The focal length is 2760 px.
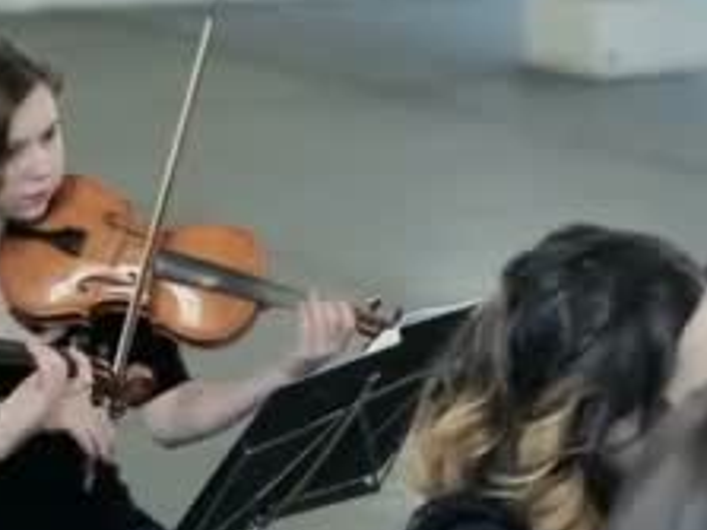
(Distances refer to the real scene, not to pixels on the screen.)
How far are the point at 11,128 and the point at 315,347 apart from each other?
0.44 meters

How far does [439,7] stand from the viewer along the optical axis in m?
10.4

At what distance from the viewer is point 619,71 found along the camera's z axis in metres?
8.98

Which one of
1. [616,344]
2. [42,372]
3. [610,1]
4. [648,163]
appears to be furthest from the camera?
[610,1]

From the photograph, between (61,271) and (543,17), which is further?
(543,17)

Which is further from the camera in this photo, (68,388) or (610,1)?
(610,1)

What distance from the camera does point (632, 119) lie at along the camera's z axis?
818cm

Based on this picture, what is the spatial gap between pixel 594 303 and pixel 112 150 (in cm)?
525

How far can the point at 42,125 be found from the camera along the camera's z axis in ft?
10.7

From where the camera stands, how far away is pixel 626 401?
227 centimetres

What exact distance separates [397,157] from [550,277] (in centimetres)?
527

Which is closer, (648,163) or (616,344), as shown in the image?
(616,344)

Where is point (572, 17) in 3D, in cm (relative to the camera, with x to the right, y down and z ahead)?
(71, -80, 897)

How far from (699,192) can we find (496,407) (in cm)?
483

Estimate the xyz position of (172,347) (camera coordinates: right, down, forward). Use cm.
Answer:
(-22, 10, 340)

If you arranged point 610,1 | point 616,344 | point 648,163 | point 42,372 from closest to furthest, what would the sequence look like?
point 616,344 < point 42,372 < point 648,163 < point 610,1

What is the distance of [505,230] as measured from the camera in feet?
21.7

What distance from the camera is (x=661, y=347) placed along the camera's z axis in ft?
7.44

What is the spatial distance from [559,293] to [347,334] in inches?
38.5

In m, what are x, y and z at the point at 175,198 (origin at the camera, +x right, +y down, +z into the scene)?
(-0.45, -0.17, 6.94)

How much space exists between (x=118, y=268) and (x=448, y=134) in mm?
4596

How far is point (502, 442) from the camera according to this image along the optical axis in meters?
2.29

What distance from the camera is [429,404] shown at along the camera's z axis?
7.80 ft
